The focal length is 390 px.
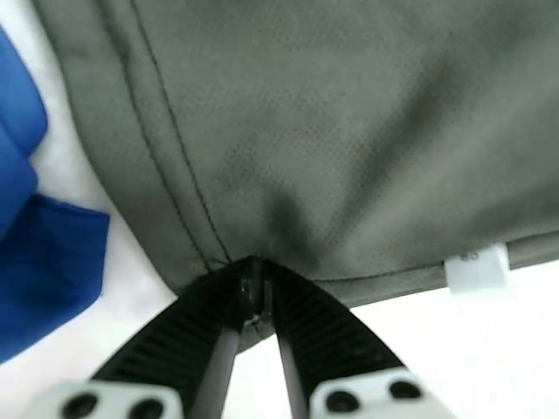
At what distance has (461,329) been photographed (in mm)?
193

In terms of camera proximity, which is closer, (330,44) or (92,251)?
(330,44)

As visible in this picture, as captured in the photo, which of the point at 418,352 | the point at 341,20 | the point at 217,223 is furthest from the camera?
the point at 418,352

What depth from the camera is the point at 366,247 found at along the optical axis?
0.15 metres

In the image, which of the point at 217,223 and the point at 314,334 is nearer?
the point at 314,334

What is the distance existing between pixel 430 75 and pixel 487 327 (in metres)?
0.14

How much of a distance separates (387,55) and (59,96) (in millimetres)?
106

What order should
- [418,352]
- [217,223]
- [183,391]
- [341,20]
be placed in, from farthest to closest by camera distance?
[418,352], [217,223], [341,20], [183,391]

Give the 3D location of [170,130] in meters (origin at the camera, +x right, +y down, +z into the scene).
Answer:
(-0.034, -0.025, 0.124)

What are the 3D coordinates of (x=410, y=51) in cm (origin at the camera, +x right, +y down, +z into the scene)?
(3.8, -4.6, 11.6)

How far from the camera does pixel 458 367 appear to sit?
0.20m

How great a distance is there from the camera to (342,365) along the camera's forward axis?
0.09 meters

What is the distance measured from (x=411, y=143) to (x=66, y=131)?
116 mm

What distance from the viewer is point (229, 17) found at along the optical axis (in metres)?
0.11

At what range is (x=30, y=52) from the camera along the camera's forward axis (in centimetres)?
12.5

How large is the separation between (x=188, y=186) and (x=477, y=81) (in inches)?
3.78

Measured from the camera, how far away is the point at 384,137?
0.414ft

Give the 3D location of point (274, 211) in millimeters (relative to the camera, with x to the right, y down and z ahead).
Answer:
(-1, 1, 140)

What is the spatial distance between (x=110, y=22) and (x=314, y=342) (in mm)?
102

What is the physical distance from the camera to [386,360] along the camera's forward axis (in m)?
0.09

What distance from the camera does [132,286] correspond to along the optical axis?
166 millimetres

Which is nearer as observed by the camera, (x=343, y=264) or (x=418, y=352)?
(x=343, y=264)

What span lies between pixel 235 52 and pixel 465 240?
10.9 centimetres
